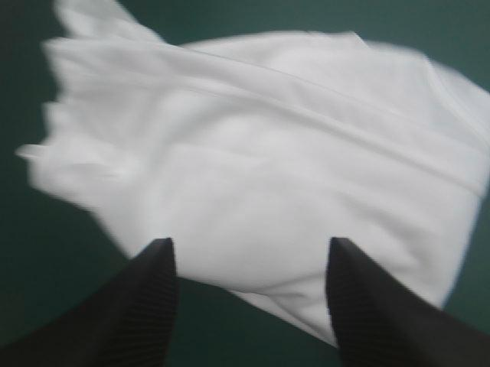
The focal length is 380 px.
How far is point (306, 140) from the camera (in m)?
0.268
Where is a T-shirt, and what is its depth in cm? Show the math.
Location: (259, 152)
Endpoints: (46, 106), (472, 226)
Size in the image = √((472 - 46)² + (226 - 106)²) = 443 px
Actual size ≈ 33.4 cm
Distance from the camera = focal length · actual size / size in the image = 380 · 33.4 / 443 = 28.7 cm
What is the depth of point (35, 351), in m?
0.063
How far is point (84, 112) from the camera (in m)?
0.313
